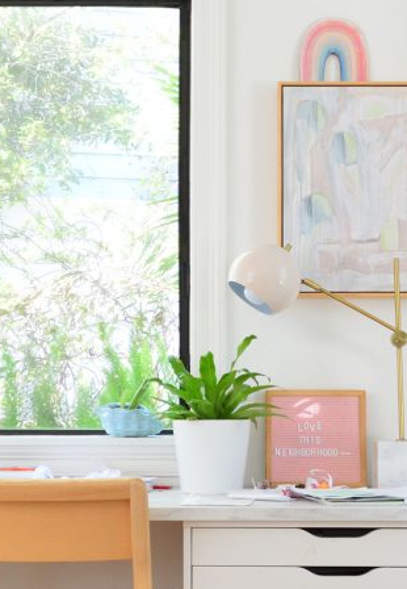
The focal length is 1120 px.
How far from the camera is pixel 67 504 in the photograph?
2300 mm

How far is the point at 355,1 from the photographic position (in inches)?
119

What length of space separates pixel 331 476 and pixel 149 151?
41.2 inches

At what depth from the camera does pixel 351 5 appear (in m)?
3.03

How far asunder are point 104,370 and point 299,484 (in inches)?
25.8

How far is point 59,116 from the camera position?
10.6 feet

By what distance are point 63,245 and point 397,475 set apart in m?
1.13

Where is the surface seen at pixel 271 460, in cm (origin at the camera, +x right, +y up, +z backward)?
(18, -43, -292)

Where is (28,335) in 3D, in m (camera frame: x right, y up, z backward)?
(-0.50, -0.12, -3.18)

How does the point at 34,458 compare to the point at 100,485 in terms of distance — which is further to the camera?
the point at 34,458

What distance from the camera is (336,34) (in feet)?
9.92

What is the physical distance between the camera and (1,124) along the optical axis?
322 cm

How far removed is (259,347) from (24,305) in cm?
69

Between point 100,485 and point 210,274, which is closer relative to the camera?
point 100,485

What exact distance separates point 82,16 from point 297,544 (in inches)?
64.2

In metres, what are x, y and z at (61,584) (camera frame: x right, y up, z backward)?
(-0.38, -0.78, -3.00)

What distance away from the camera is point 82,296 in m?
3.19

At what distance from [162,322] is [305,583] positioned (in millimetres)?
951

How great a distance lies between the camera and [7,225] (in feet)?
10.5

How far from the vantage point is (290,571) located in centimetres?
250
